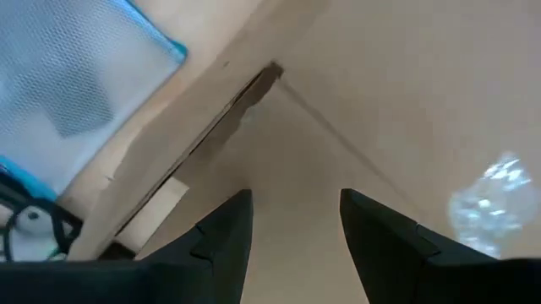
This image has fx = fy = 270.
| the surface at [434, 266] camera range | 5.4 cm. |
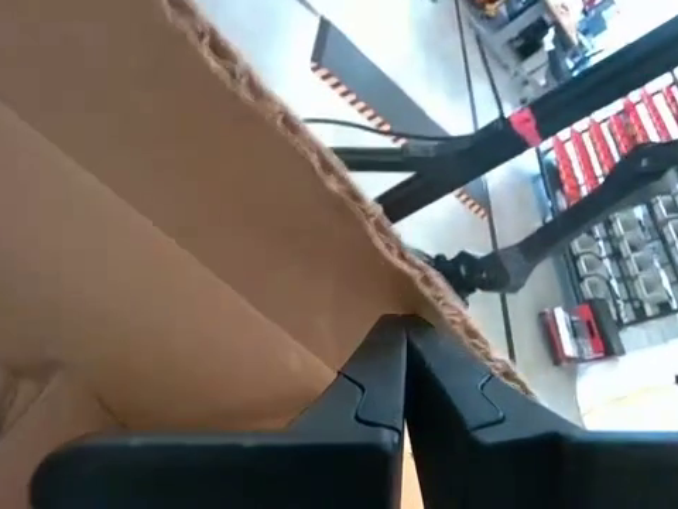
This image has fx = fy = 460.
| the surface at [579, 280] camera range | 258.3 cm. |
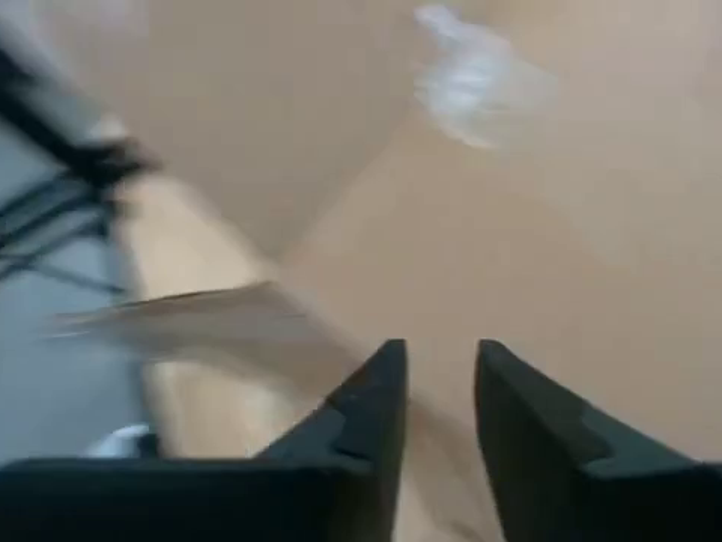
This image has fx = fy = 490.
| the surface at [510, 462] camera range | 8.2 cm. |
